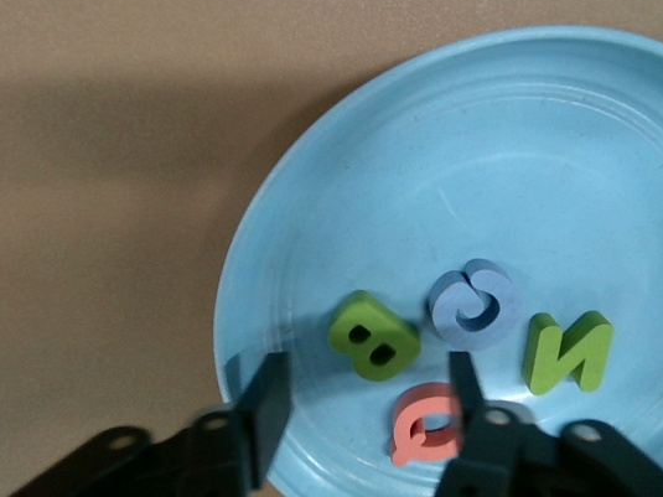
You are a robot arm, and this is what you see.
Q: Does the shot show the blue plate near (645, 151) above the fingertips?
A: Yes.
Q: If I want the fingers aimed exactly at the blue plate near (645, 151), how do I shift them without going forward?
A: The offset is 9.3 cm to the right and 7.6 cm up.
